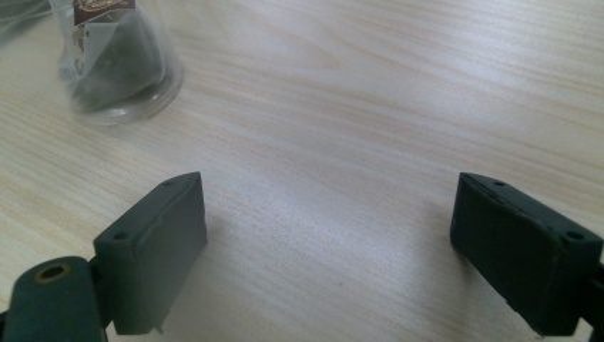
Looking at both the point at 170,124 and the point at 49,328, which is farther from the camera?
the point at 170,124

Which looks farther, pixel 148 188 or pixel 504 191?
pixel 148 188

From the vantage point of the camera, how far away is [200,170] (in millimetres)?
125

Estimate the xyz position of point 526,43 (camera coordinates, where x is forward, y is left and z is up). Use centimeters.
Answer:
(15.7, -11.5, 6.5)

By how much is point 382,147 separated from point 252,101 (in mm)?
61

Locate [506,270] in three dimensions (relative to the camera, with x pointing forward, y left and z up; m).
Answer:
(0.071, -0.047, -0.023)

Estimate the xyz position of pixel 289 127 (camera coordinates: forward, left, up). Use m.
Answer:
(0.134, 0.005, 0.019)

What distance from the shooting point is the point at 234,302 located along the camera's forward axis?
0.101 m

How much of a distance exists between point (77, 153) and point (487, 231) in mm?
152

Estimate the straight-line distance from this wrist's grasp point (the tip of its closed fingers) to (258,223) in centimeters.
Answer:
2.8

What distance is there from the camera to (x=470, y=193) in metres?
0.082

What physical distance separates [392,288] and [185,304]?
68 millimetres

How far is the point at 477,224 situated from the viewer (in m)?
0.080

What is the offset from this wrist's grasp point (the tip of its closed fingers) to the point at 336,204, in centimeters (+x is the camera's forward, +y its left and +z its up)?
(0.5, -0.5, -0.6)

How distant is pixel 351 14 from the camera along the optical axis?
169mm

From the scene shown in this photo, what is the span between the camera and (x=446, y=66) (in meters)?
0.150

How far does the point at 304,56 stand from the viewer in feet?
0.506

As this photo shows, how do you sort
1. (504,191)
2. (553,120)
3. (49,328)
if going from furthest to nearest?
(553,120), (504,191), (49,328)

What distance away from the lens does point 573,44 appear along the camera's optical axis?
157 mm

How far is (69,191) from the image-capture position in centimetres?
12.1

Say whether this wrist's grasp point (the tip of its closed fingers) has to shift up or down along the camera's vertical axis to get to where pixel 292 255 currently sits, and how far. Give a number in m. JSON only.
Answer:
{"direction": "down", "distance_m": 0.023}

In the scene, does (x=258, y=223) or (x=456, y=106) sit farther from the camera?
(x=456, y=106)

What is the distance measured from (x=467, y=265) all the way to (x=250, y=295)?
75 mm

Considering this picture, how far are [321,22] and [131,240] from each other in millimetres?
147

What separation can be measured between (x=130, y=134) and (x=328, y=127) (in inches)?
3.39

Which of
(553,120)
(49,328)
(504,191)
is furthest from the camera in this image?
(553,120)

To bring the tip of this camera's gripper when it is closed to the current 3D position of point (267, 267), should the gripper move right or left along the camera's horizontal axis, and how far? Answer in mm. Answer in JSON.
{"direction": "left", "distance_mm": 21}
